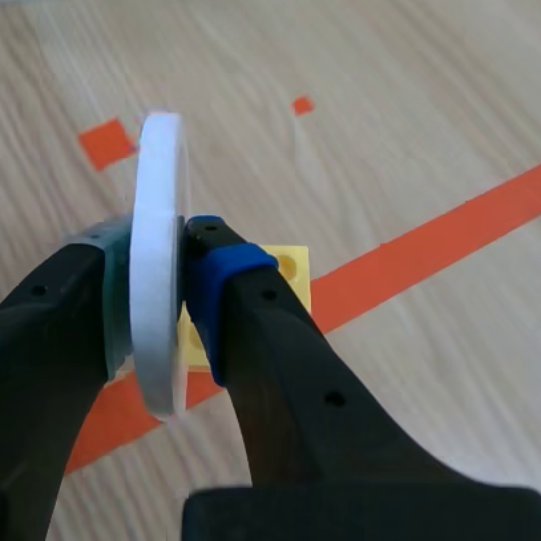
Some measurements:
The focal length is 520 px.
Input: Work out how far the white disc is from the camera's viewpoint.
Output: About 9.9 cm.
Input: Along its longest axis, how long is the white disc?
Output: 6.3 cm, roughly.
